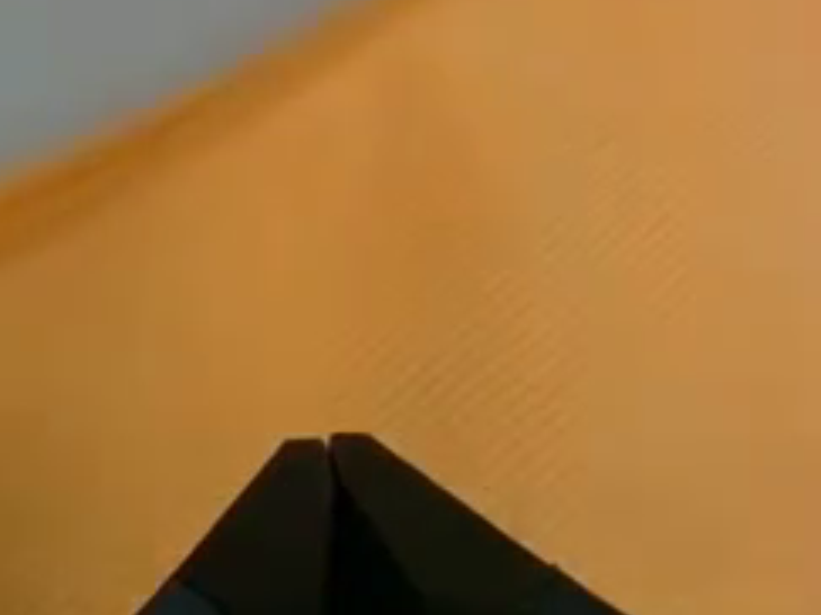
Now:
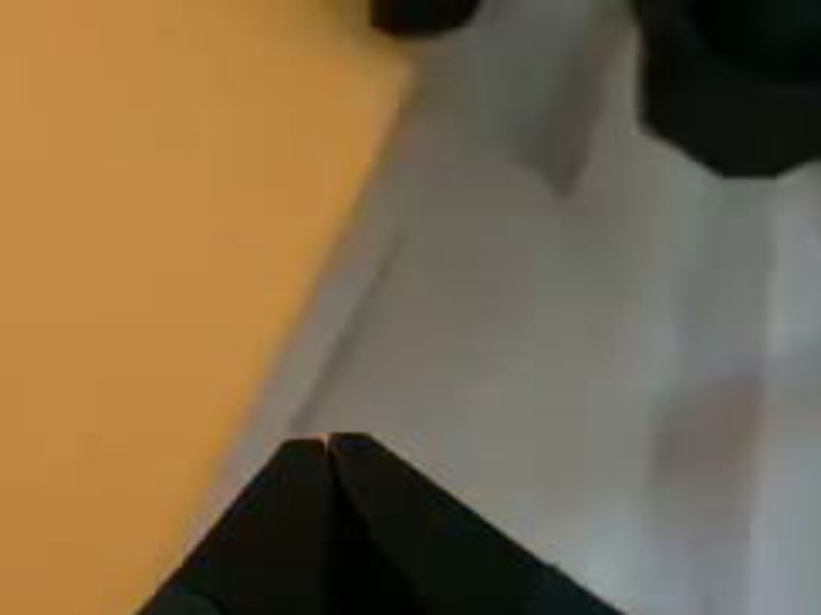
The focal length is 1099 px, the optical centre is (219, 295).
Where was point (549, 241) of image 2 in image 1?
out of view
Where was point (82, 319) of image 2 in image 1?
out of view
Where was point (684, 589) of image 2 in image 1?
out of view
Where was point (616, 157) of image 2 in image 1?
out of view
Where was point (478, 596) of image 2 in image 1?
on the gripper
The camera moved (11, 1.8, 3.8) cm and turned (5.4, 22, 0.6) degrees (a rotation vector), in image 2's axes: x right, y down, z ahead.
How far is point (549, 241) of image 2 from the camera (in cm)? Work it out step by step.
In image 1: out of view, so can't triangulate
Depth by eye ≈ 31.2 cm
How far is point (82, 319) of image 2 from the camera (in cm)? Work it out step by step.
In image 1: out of view, so can't triangulate
Depth by eye ≈ 20.0 cm
